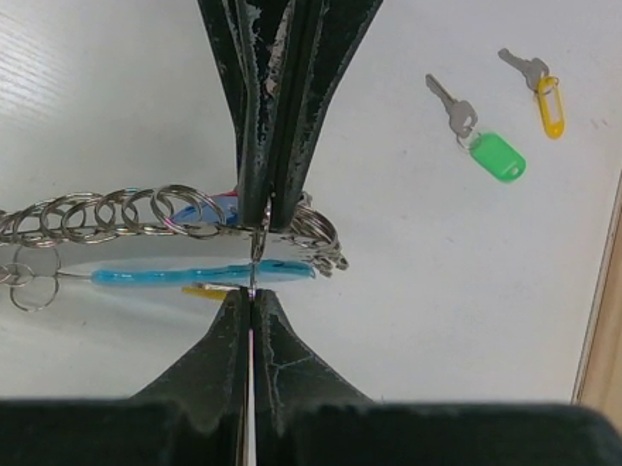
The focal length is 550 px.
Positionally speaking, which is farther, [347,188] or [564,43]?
[564,43]

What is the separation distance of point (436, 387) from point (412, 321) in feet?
0.170

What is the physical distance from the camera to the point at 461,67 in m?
0.401

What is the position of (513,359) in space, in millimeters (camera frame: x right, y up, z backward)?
(151, -95, -426)

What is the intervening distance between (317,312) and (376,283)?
47mm

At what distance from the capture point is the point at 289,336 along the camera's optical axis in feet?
0.350

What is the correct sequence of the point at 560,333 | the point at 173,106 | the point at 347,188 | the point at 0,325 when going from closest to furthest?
the point at 0,325
the point at 173,106
the point at 347,188
the point at 560,333

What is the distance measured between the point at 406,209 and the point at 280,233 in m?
0.232

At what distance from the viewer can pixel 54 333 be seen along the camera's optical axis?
0.264 m

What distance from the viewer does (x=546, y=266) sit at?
17.47 inches

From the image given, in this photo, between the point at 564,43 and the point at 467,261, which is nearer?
the point at 467,261

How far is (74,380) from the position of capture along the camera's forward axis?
0.880 feet

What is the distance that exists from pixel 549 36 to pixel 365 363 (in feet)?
0.966

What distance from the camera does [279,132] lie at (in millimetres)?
131

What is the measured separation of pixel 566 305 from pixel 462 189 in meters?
0.141

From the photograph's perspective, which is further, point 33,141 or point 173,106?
point 173,106

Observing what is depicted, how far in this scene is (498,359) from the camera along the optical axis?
41.7 cm

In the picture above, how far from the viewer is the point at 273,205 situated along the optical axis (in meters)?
0.144

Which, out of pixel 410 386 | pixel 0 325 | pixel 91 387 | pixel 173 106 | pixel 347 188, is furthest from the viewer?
pixel 410 386

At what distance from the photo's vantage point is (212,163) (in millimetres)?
306

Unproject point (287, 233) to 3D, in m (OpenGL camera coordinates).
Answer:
(-0.007, 0.000, -0.157)

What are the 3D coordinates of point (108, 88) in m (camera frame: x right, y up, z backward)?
(-0.105, 0.075, -0.278)
